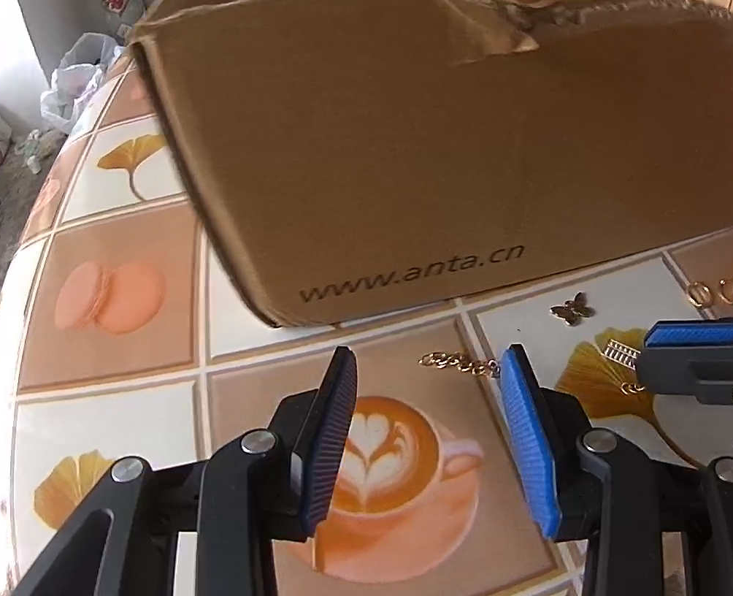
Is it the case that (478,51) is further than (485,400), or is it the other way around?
(485,400)

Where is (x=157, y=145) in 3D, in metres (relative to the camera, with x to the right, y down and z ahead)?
(-0.131, -0.088, 0.242)

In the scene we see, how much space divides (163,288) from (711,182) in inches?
9.03

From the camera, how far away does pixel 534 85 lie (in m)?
0.091

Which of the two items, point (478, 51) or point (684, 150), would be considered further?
point (684, 150)

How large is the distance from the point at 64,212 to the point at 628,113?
0.275 metres

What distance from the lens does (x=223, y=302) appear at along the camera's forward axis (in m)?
0.172

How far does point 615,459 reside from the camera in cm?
6.9

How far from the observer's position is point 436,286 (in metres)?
0.153

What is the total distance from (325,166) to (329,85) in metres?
0.022

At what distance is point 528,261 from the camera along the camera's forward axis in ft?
0.498

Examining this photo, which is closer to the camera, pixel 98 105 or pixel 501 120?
pixel 501 120

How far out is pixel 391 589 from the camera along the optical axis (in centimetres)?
10.9

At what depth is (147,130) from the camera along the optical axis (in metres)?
0.254

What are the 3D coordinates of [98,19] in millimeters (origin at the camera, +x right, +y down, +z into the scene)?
(-1145, -1060, 1322)

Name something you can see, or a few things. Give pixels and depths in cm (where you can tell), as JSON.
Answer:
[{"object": "short gold chain", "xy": [461, 365]}, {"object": "table", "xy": [114, 288], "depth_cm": 18.0}, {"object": "earring", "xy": [621, 352], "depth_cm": 14.1}, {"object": "large torn cardboard box", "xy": [501, 150], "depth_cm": 10.7}]

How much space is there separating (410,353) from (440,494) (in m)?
0.050

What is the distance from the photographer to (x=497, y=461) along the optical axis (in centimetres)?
12.7
